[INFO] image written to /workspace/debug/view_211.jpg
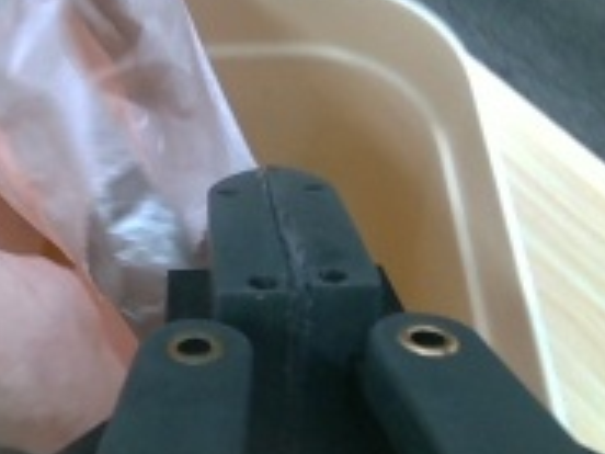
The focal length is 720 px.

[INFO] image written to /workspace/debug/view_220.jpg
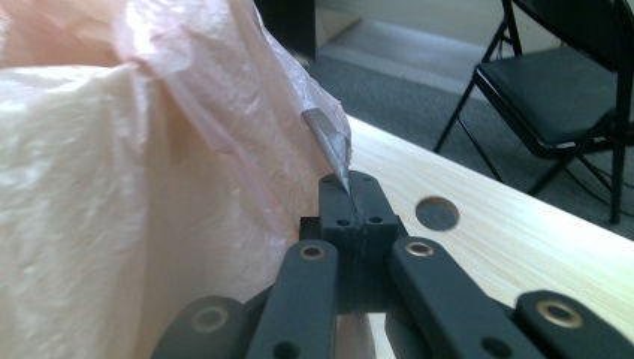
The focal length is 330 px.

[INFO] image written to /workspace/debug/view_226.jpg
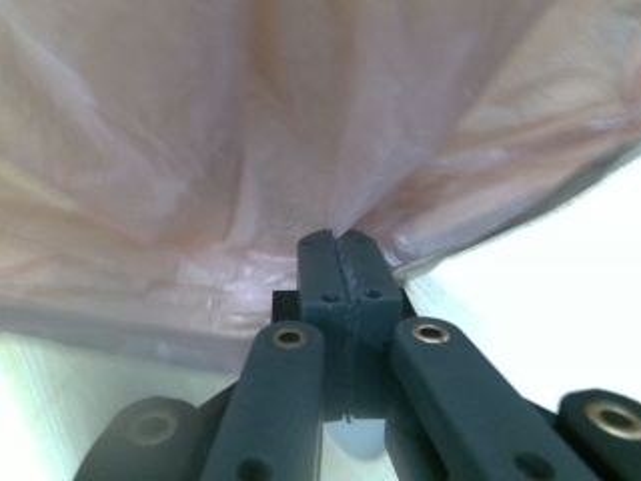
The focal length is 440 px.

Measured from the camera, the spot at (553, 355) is 29 cm away.
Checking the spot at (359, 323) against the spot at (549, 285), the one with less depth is the spot at (359, 323).
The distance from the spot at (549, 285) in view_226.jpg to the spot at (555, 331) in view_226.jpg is 3 cm.
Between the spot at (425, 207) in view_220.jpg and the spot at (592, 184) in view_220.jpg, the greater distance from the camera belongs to the spot at (592, 184) in view_220.jpg.
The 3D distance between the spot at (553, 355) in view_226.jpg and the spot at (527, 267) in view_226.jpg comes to 6 cm.
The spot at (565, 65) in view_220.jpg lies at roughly 92 cm from the camera.
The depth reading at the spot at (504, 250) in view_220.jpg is 34 cm.
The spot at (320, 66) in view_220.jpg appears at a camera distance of 185 cm.
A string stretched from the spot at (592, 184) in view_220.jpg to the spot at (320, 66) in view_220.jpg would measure 136 cm.
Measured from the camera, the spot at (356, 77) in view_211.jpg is 18 cm away.
